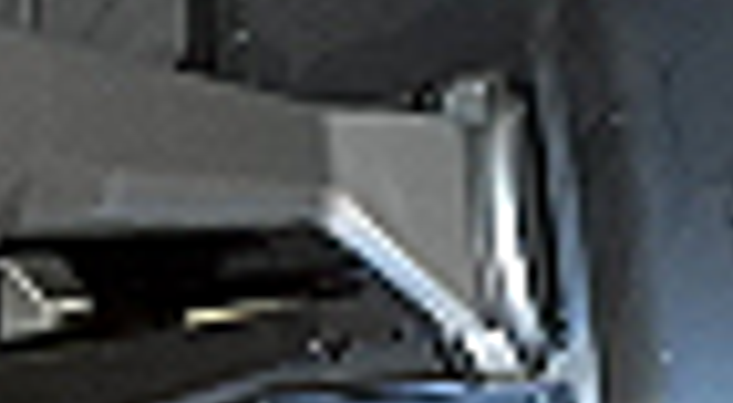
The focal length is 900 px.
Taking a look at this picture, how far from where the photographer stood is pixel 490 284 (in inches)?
12.75

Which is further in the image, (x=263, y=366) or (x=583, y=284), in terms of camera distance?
(x=583, y=284)

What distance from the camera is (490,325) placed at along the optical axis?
0.323 m

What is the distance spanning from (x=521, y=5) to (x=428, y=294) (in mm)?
210

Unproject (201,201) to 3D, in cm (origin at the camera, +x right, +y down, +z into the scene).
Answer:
(-3.7, 0.0, 20.7)

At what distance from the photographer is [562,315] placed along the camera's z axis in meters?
0.378

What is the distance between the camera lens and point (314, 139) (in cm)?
25.3

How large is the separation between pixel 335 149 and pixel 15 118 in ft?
0.394

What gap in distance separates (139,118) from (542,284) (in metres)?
0.212

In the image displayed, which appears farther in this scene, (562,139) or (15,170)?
(562,139)

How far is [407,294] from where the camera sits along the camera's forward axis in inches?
11.45

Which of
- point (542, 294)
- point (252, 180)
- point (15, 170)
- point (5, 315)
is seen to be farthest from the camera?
point (5, 315)

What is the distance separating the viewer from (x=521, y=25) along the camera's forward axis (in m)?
0.449

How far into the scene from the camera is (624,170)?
397 millimetres

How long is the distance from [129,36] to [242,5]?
0.065 m

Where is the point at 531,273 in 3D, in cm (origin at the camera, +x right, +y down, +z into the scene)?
(6.4, 2.8, 34.3)

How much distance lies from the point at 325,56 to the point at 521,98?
151 mm

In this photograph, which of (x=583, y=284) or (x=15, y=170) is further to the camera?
(x=583, y=284)

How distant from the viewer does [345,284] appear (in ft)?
0.942

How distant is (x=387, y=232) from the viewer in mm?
277

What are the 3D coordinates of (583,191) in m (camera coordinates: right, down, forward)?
(0.097, -0.004, 0.402)

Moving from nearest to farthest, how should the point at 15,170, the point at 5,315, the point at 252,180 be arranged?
the point at 15,170
the point at 252,180
the point at 5,315
